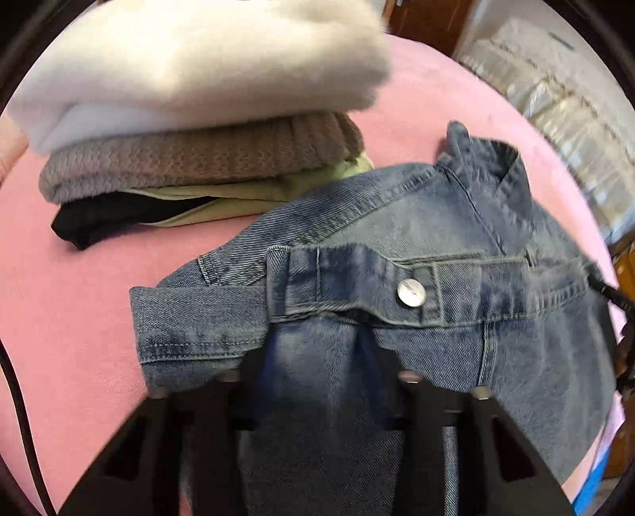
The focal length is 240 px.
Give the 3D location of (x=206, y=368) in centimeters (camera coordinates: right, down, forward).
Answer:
(-5.4, 4.9, 10.5)

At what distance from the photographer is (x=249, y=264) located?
0.134 metres

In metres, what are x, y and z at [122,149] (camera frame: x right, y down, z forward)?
(-0.128, -0.078, 0.108)

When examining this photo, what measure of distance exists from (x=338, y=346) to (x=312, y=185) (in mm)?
108

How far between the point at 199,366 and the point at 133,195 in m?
0.131

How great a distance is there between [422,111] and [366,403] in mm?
397

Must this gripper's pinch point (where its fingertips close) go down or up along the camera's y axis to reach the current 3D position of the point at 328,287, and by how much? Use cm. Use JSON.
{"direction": "up", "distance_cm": 2.5}

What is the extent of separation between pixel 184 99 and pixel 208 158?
1.79 inches

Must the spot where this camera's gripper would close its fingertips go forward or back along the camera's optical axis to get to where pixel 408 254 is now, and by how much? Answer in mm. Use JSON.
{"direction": "forward", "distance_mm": 26}

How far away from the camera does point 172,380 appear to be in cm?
9.8

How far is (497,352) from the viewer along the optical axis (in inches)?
5.01

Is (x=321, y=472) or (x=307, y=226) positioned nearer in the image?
(x=321, y=472)

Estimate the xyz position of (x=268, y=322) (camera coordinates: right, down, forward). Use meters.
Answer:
(-0.025, 0.027, 0.121)

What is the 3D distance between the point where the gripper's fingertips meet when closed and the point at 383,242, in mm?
74

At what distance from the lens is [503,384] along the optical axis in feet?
0.397

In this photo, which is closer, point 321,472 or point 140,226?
point 321,472

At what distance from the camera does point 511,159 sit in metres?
0.211

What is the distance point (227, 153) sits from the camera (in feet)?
0.445

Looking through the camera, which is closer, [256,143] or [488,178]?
[256,143]

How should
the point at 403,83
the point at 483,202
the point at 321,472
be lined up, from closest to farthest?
the point at 321,472 → the point at 483,202 → the point at 403,83

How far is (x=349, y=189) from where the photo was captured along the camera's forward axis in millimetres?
163

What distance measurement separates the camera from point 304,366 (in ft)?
0.378

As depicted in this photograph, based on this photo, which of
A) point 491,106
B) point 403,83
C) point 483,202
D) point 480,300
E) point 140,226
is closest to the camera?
point 480,300

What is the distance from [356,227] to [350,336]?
0.072 meters

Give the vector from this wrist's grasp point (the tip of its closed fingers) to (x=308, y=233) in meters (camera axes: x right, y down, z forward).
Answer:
(-0.004, -0.056, 0.017)

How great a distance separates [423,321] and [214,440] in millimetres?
122

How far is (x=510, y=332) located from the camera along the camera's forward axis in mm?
131
